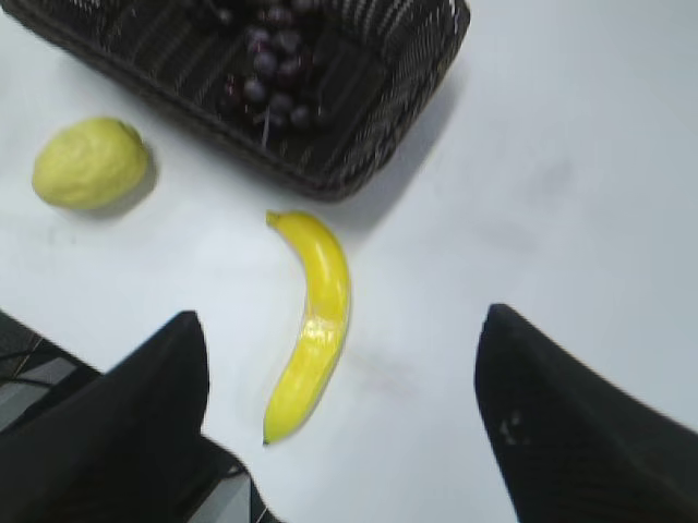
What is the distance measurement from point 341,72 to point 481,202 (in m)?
0.16

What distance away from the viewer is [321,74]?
1.498 ft

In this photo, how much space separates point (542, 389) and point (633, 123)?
17.17 inches

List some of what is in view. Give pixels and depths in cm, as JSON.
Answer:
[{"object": "basket", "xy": [360, 162], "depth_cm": 34.8}]

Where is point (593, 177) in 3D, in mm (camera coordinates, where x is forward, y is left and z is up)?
(447, -201, 54)

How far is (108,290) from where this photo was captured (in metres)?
0.44

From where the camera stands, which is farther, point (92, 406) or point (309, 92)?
point (309, 92)

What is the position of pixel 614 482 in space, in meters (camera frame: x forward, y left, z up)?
(0.066, -0.032, -0.029)

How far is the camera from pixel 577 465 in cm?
7.6

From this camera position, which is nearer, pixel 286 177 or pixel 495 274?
pixel 286 177

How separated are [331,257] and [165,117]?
0.627 feet

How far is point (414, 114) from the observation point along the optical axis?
356 mm

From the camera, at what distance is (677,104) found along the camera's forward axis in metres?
0.46

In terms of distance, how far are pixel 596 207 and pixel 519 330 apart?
381 mm

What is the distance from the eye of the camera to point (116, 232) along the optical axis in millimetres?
445

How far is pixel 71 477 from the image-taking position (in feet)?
0.21

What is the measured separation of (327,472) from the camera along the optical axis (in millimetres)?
418

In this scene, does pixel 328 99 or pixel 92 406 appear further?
pixel 328 99
